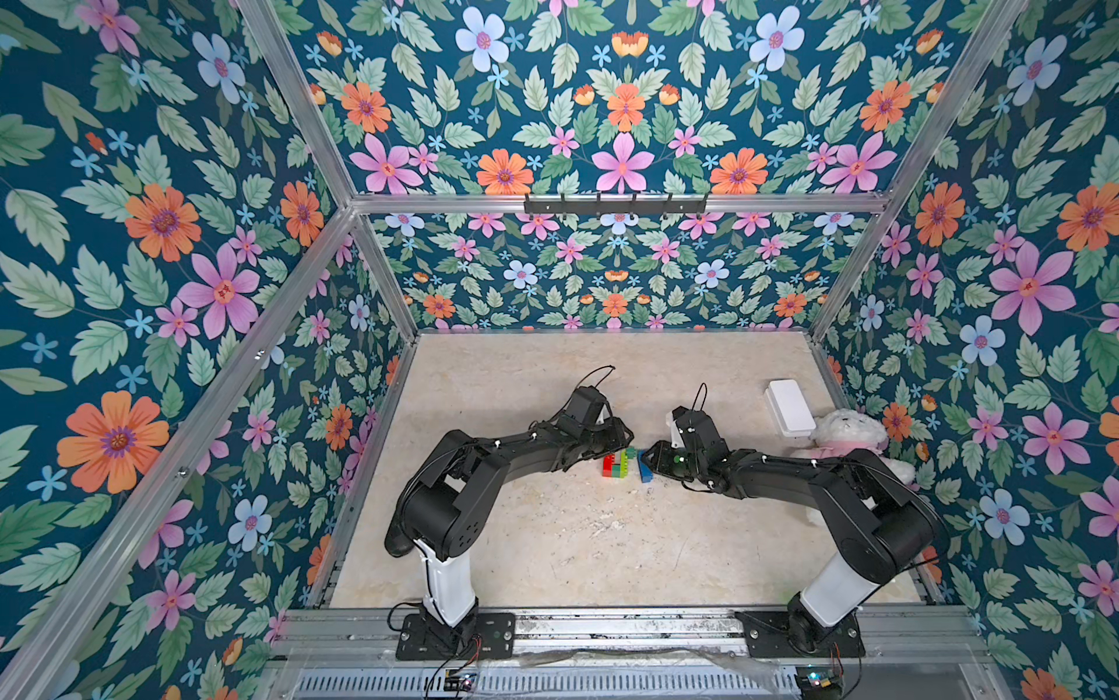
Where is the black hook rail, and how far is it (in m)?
(530, 207), 0.929 m
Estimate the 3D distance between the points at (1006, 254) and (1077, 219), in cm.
10.6
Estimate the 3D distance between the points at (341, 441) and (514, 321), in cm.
53.4
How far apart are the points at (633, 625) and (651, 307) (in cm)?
77.5
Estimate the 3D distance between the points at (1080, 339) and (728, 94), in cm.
66.7
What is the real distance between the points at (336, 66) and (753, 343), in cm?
112.0
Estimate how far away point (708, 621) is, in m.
0.77
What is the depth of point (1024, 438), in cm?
68.2
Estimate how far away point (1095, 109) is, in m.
0.58
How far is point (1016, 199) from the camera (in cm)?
68.6
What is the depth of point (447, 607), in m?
0.61
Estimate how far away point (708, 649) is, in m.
0.74
